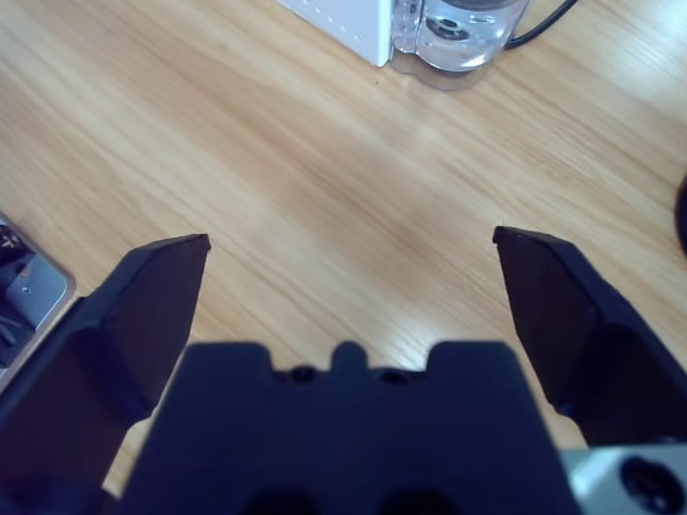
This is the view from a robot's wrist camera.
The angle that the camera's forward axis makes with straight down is 8 degrees.
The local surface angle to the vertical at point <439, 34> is 2 degrees.
